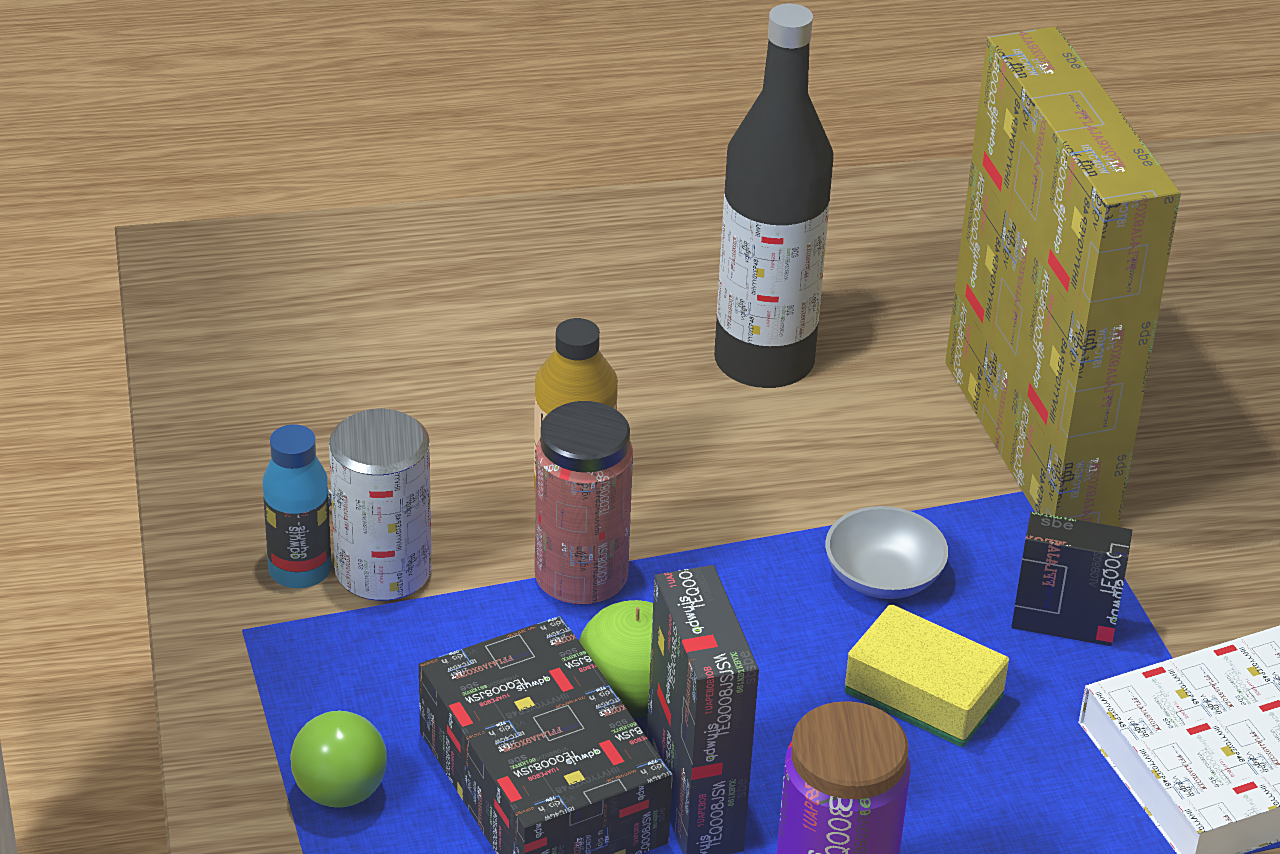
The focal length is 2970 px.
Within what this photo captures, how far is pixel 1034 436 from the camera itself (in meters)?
2.084

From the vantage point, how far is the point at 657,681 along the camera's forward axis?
72.76 inches

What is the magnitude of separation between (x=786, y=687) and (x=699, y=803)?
0.174 m

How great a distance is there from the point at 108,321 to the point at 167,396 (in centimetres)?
126.7

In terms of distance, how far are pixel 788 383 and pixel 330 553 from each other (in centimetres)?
38.5

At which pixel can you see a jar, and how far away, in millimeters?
(583, 502), 1953 millimeters

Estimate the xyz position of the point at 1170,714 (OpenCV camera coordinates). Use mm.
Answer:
(341, 185, 1911)

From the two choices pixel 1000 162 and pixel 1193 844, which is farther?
pixel 1000 162

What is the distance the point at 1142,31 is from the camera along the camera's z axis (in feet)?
12.959

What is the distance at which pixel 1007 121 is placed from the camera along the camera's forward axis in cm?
203.5

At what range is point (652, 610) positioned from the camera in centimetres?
191.9

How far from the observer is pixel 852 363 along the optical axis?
2231 millimetres

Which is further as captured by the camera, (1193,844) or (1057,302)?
(1057,302)

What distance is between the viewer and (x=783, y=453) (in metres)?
2.150

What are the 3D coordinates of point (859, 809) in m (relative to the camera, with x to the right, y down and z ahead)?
(0.127, 0.221, 1.714)

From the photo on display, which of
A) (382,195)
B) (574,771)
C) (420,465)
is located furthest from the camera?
(382,195)

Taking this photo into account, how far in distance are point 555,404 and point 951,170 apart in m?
0.537

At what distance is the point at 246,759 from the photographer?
1.905 metres
